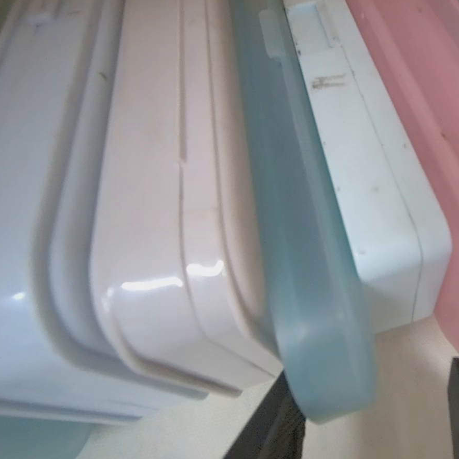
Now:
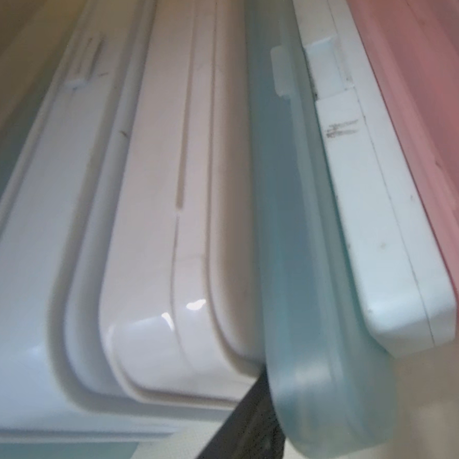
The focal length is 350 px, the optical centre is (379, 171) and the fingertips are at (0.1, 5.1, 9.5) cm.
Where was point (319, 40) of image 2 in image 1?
[302, 3]
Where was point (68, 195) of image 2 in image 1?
[45, 130]
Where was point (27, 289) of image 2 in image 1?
[1, 229]
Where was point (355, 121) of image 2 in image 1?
[343, 76]
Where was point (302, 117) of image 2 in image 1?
[294, 72]
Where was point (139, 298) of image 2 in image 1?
[143, 248]
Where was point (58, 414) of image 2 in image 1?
[37, 371]
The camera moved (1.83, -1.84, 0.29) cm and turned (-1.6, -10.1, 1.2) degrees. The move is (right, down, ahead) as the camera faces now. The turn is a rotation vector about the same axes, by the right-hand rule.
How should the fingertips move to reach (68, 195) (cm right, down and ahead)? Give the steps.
Same point in image 1: (45, 130)
Lens distortion: small
With the camera's turn undone = (45, 130) rotated by (1.6, 10.1, -1.2) degrees = (145, 132)
Shift in x = 145 − 68 = 77 px
Pixels from centre = 145 − 379 = -234 px
Depth = (focal length × move right − pixels from centre × move ahead) / shift = (350 × 1.83 − (-234) × 0.29) / 77 = (640.5 − (-67.86)) / 77 = 708.36 / 77 = 9.2 cm
Right of the camera = (x − centre x) × depth / focal length = (68 − 379) × 9.2 / 350 = -8.2 cm
Down from the camera = (y − centre y) × depth / focal length = (195 − 171) × 9.2 / 350 = 0.6 cm
Offset = (right, down, depth) − fingertips = (-8.2, 0.6, 9.2) − (0.1, 5.1, 9.5) = (-8.3, -4.5, -0.3) cm
Would the fingertips close on that exact spot? no
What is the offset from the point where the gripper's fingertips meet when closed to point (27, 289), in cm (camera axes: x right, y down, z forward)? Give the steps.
Same point in image 1: (1, 229)
Lens distortion: small
With the camera's turn undone = (1, 229) rotated by (1.6, 10.1, -1.2) degrees = (116, 217)
Shift in x = 116 − 27 = 89 px
Pixels from centre = 116 − 379 = -263 px
Depth = (focal length × move right − pixels from centre × move ahead) / shift = (350 × 1.83 − (-263) × 0.29) / 89 = (640.5 − (-76.27)) / 89 = 716.77 / 89 = 8.1 cm
Right of the camera ≈ -8.2 cm
Down from the camera ≈ 2.5 cm
Offset = (right, down, depth) − fingertips = (-8.2, 2.5, 8.1) − (0.1, 5.1, 9.5) = (-8.3, -2.6, -1.4) cm
Would the fingertips close on that exact spot? no
